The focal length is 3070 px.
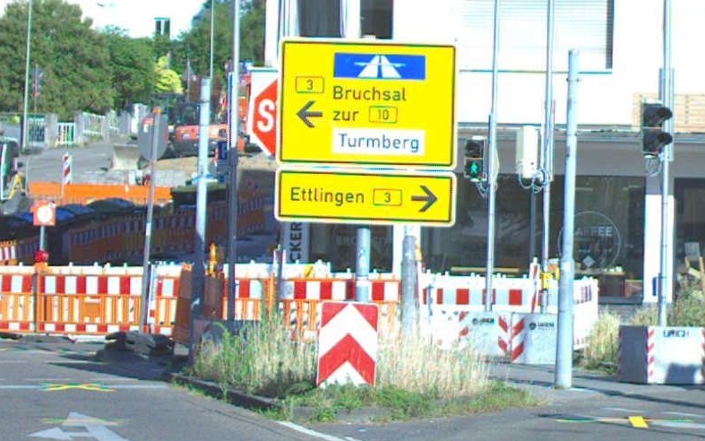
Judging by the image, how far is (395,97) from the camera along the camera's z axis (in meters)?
29.2

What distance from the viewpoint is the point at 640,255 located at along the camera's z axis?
1932 inches

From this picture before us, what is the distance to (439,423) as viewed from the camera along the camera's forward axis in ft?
85.8

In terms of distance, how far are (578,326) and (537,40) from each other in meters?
13.5

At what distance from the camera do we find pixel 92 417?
26.2 m

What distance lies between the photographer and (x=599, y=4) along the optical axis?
162 feet

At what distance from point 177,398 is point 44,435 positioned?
210 inches

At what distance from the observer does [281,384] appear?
28800 mm

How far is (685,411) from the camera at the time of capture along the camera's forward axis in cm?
2808

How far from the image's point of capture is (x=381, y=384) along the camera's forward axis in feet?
87.8

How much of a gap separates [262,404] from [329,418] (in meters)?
2.56

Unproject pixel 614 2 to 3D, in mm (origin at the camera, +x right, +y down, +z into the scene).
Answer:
(4209, -3497, 49403)

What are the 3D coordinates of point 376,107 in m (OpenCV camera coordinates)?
(0.23, -1.06, 29.18)

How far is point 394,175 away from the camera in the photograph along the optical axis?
29.2m

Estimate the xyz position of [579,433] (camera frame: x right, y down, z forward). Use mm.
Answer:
(1842, 1718, 24869)
